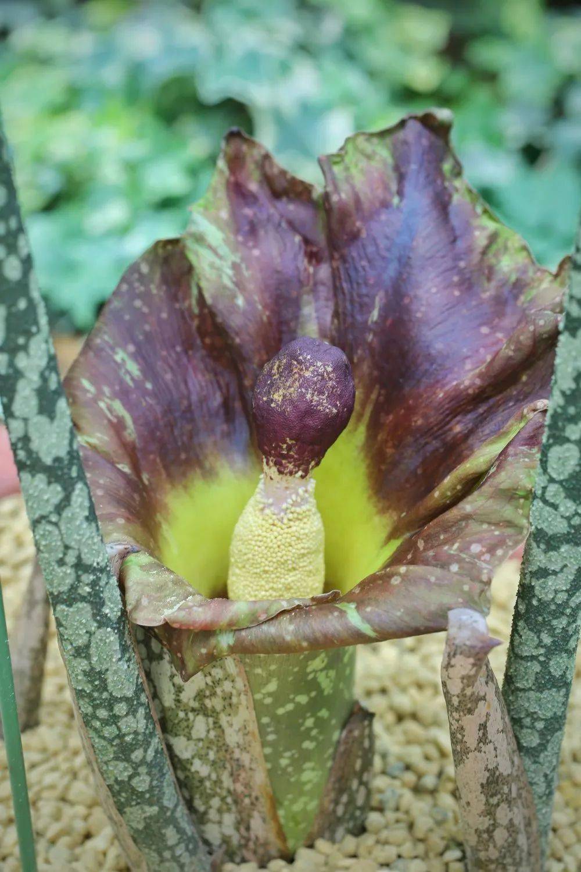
### is the camera less than 160 centimeters away from the flower seen at (375, 479)
Yes.

### Now find how far the point at (7, 331) is from the flower seen at (375, 479).
Straight-line distance, the flower seen at (375, 479) to the point at (7, 331): 23.5 centimeters.

### Tell me the distance from the viewpoint to the cream colored florets.
The camera is separated from the cream colored florets by 66.4 centimeters.

### From where this photo was taken, how far away is the point at (7, 331)?
The photo places the point at (7, 331) at a depth of 52.5 centimeters.

